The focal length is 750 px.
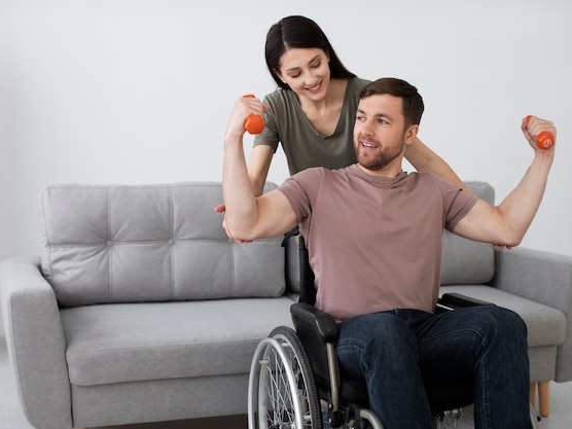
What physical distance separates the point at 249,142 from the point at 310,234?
193 centimetres

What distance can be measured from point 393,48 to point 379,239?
2.38 meters

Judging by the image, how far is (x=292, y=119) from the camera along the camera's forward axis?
218cm

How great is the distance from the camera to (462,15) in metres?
4.24

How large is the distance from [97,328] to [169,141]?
1.47m

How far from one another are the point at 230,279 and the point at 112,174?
106 cm

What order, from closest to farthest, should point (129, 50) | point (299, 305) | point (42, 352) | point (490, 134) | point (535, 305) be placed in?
1. point (299, 305)
2. point (42, 352)
3. point (535, 305)
4. point (129, 50)
5. point (490, 134)

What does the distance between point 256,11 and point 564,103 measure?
202 cm

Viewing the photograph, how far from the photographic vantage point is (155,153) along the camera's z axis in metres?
3.75

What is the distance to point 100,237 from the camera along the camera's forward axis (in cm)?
290

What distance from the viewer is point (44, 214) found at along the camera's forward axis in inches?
113

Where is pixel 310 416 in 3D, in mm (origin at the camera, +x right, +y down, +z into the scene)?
(58, 485, 1796)

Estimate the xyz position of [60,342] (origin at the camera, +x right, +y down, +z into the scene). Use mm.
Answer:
(-701, 396, 2327)

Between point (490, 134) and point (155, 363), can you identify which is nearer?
point (155, 363)

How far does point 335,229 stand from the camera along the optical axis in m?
1.97

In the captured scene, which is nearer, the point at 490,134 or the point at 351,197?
the point at 351,197

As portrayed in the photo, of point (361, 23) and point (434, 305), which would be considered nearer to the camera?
point (434, 305)

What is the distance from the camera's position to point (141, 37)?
367cm

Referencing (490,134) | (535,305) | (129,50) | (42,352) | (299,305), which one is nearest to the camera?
(299,305)

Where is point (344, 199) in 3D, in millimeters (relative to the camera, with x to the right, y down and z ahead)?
(157, -42, 2014)

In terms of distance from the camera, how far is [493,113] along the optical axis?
14.3ft

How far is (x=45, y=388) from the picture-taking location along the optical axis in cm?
232

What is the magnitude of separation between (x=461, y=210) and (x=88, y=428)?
5.20 feet
